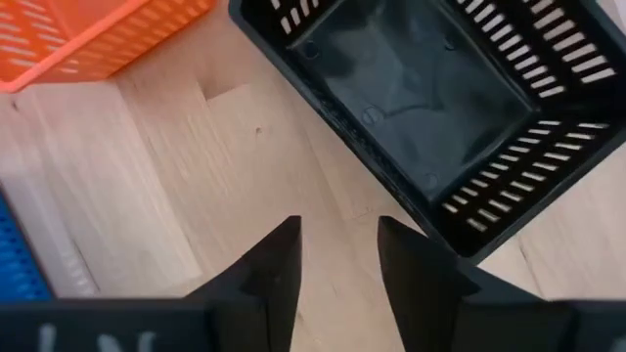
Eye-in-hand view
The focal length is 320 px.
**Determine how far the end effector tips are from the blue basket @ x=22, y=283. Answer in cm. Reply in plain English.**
The gap between the jaw tips and the blue basket @ x=22, y=283 is about 20.4 cm.

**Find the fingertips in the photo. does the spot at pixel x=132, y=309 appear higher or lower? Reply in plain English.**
In the photo, the spot at pixel x=132, y=309 appears lower than the fingertips.

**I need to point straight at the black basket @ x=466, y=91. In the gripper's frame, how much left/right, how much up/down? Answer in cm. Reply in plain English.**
The alignment correction needed for the black basket @ x=466, y=91 in the end effector's frame is 8.0 cm right and 3.8 cm up.

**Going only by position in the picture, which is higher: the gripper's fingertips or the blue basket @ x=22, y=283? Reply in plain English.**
In the picture, the gripper's fingertips appear higher than the blue basket @ x=22, y=283.

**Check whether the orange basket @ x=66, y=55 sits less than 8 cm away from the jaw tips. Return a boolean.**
False

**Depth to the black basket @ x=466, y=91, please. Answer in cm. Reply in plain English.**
The scene depth at the black basket @ x=466, y=91 is 18.5 cm.

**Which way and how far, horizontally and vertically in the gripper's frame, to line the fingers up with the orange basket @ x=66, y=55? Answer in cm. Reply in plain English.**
Aligning the claw with the orange basket @ x=66, y=55 in the tool frame takes 11.9 cm left and 5.8 cm up.

